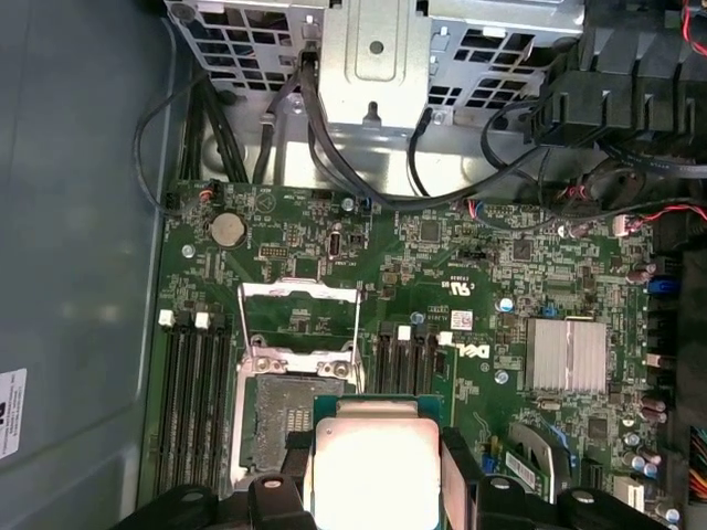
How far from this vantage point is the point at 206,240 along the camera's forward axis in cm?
26.7

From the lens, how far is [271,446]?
0.255 meters

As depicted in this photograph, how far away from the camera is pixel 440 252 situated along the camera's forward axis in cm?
27.0

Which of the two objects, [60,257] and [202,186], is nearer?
[60,257]

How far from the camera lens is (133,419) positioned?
245 millimetres

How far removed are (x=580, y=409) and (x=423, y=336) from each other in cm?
11.1

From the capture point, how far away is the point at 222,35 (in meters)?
0.223

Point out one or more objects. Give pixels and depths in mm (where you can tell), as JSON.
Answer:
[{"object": "heat sink", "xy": [566, 356], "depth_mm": 256}, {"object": "cpu cover", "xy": [299, 289]}]

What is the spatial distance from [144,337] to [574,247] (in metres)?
0.266

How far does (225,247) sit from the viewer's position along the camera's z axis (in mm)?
265

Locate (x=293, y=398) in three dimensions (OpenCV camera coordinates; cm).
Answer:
(-3.4, 7.6, 25.8)

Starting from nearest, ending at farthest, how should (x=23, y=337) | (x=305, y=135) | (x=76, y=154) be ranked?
(x=23, y=337) → (x=76, y=154) → (x=305, y=135)

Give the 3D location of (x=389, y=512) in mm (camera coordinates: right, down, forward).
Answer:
(13, 80, 143)

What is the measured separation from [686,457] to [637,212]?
146 mm

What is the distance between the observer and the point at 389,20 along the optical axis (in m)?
0.194

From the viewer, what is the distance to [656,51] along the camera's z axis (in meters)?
0.201

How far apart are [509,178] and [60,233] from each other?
0.252 metres

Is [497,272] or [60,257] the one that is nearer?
[60,257]
